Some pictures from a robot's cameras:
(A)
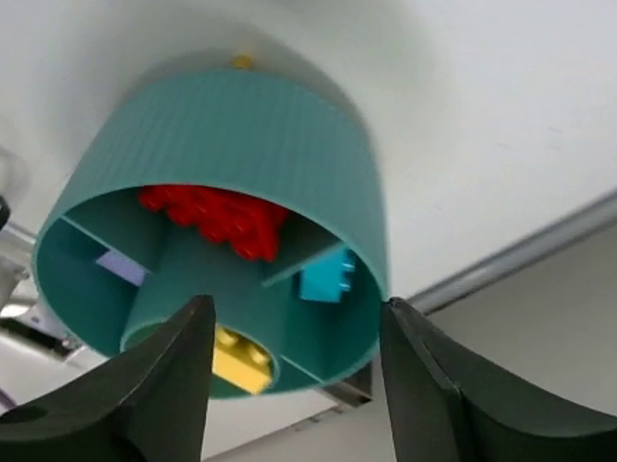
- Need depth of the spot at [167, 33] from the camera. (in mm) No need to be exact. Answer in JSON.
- {"value_mm": 245}
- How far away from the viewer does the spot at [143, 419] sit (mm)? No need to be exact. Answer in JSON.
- {"value_mm": 81}
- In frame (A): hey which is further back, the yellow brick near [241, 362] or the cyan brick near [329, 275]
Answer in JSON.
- {"value": "cyan brick"}
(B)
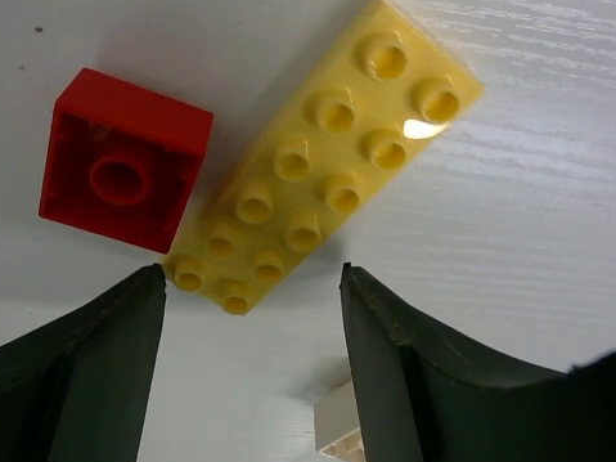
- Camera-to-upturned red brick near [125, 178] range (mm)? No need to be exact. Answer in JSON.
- {"value_mm": 115}
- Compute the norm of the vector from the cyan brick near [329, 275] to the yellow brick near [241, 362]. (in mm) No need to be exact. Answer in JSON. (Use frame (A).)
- {"value_mm": 77}
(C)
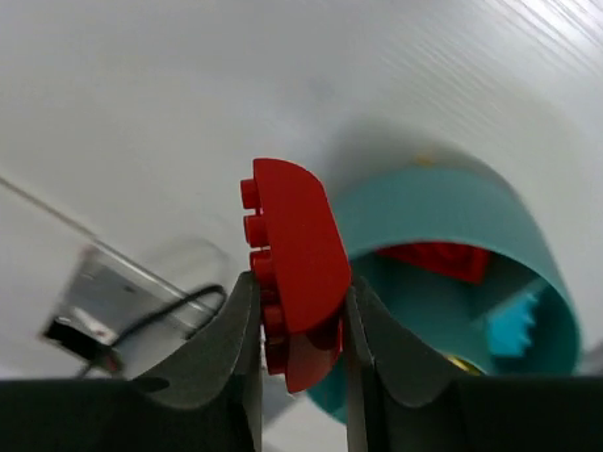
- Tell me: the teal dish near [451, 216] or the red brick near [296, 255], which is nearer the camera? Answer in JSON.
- {"value": "red brick"}
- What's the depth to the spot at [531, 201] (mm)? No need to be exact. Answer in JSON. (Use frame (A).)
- {"value_mm": 303}
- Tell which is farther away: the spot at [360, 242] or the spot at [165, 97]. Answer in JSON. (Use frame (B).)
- {"value": "spot at [360, 242]"}
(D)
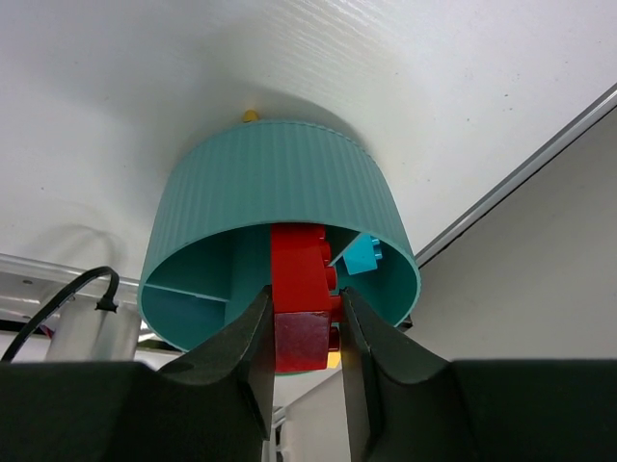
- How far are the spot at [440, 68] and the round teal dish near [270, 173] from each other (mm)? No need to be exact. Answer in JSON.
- {"value_mm": 117}
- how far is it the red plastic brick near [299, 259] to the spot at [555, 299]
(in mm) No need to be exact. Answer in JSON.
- {"value_mm": 254}
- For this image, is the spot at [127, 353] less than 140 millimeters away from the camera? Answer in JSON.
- {"value": false}
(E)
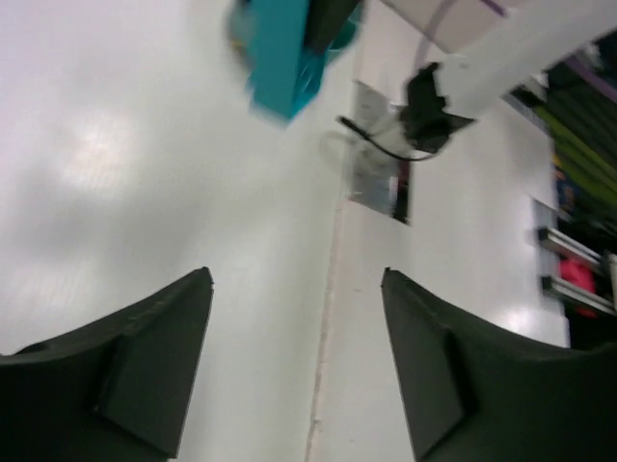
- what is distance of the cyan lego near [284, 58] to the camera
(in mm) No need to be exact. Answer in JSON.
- {"value_mm": 140}
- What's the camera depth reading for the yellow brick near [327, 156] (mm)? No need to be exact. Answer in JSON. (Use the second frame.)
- {"value_mm": 119}
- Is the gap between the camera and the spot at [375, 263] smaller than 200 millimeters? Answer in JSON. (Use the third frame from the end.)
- {"value": false}
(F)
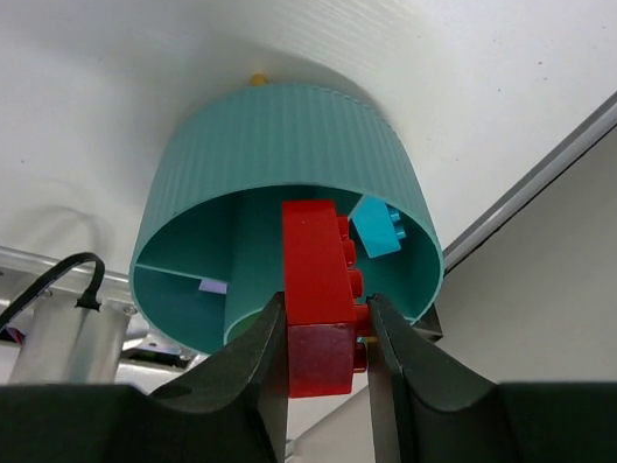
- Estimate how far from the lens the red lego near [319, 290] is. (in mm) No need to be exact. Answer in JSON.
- {"value_mm": 136}
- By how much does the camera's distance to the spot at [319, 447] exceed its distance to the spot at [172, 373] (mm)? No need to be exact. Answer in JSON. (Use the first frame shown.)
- {"value_mm": 381}
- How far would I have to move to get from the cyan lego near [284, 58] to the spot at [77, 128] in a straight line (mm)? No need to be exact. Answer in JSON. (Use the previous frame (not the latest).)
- {"value_mm": 307}
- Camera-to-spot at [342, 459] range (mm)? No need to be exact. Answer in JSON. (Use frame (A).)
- {"value_mm": 452}
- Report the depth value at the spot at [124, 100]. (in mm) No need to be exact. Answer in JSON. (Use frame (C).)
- {"value_mm": 316}
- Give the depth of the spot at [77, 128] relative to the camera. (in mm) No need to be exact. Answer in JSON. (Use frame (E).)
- {"value_mm": 357}
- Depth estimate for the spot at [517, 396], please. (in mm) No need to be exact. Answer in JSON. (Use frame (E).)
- {"value_mm": 53}
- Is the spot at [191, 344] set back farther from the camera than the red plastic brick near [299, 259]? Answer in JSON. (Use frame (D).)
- {"value": true}
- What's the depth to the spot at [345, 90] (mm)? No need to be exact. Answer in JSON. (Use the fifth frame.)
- {"value_mm": 574}
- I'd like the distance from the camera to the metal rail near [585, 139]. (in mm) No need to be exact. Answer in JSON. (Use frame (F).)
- {"value_mm": 306}
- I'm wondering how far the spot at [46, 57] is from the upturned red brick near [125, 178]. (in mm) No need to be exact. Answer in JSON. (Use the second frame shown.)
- {"value_mm": 34}
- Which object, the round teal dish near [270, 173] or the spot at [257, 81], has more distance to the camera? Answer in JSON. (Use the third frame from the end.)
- {"value": "spot at [257, 81]"}
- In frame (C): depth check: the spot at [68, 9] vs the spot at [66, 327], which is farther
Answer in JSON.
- {"value": "spot at [66, 327]"}
